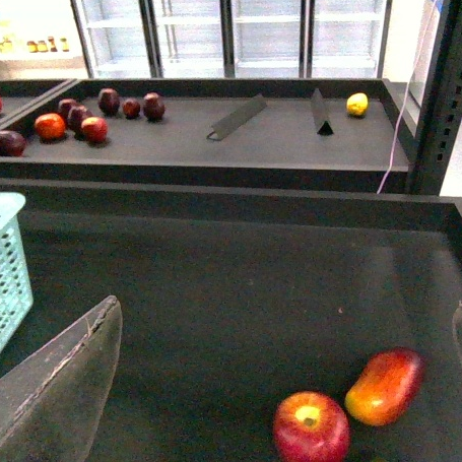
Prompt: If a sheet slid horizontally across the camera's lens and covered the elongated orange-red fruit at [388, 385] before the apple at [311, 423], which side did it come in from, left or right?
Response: right

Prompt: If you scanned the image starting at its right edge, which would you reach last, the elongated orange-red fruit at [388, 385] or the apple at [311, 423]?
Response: the apple

